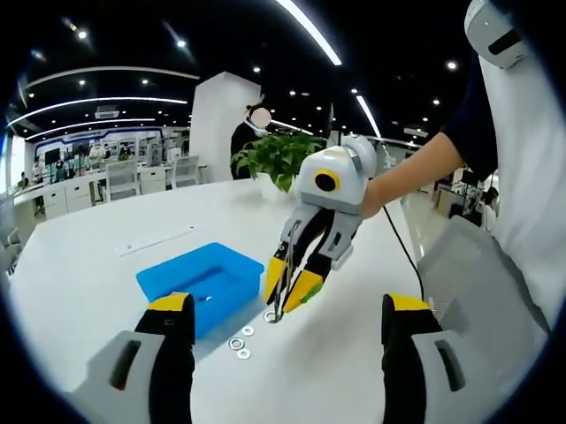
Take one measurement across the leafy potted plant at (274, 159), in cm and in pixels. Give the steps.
Actual size ≈ 30.2 cm
Opposite edges: (256, 179), (300, 132)
Size in pixels = sqrt((300 - 256)^2 + (179 - 132)^2) = 64 px
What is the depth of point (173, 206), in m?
0.652
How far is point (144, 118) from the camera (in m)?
3.996
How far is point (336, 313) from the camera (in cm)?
24.5
